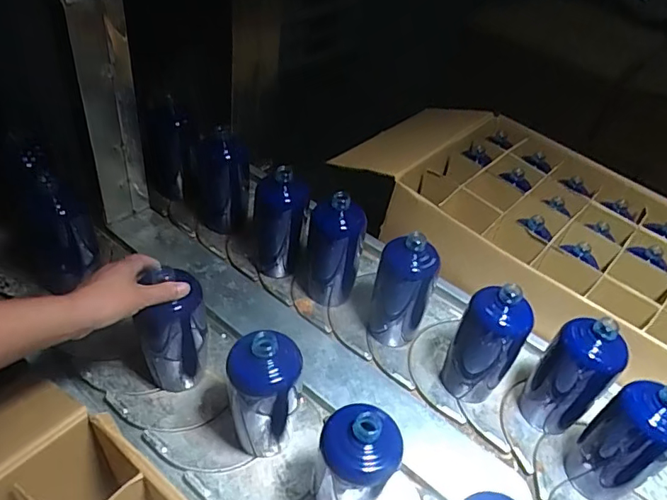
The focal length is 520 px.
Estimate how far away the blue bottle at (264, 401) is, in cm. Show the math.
Edges: (264, 329), (264, 457)
Real span ≈ 14.7 cm
Span in the image = 457 − 329 = 128 px
Distance = focal length × real span ÷ span in the image = 520 × 14.7 ÷ 128 = 59.7 cm
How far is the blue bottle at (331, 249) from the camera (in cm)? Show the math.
Edges: (342, 191), (327, 306)
Real span ≈ 17.9 cm
Span in the image = √((342 − 327)² + (306 − 191)²) = 116 px
Distance = focal length × real span ÷ span in the image = 520 × 17.9 ÷ 116 = 80.2 cm
